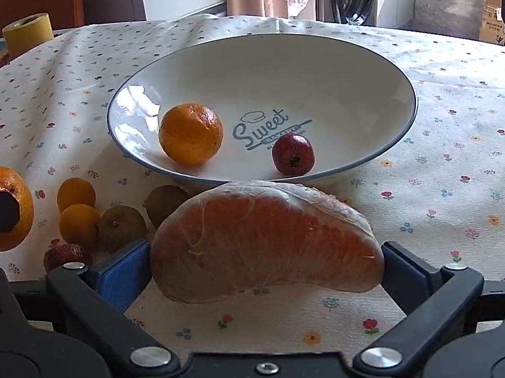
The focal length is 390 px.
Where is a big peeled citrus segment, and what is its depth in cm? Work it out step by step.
Location: (266, 242)
Opposite edges: (150, 247), (372, 232)
Size in the image = sqrt((372 - 150)^2 + (247 - 232)^2) = 223 px
True size ≈ 7.5 cm
Depth = focal length * true size / size in the image = 390 * 7.5 / 223 = 13.1 cm
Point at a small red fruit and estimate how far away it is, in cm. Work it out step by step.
Location: (293, 153)
Opposite edges: (272, 160), (313, 150)
Size in the image = sqrt((313 - 272)^2 + (160 - 150)^2) = 42 px
True size ≈ 2.4 cm
Depth = focal length * true size / size in the image = 390 * 2.4 / 42 = 22.3 cm
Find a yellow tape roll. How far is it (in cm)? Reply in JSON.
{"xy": [27, 32], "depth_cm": 48.8}
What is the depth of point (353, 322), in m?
0.159
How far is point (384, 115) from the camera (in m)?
0.252
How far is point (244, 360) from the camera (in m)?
0.057
